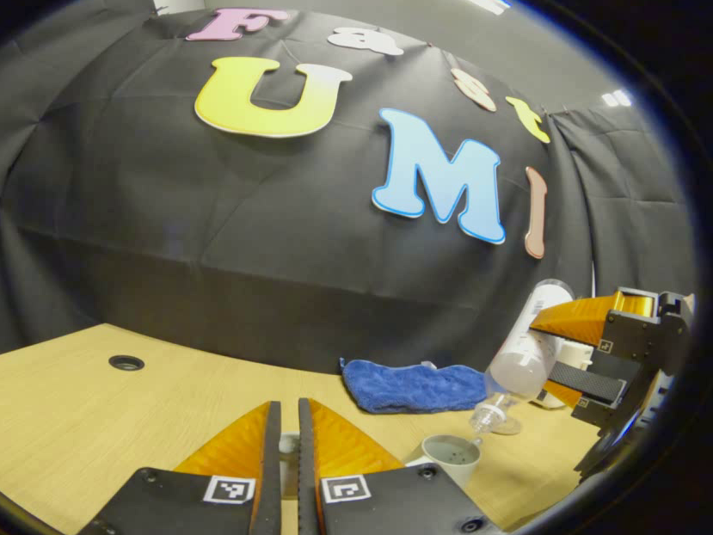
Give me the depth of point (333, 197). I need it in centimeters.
53.5
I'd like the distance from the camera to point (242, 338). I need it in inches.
18.6
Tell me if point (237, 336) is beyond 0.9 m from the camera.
no
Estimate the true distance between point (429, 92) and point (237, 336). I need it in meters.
0.894
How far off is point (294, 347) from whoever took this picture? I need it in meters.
0.507
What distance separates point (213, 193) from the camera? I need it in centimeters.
44.6
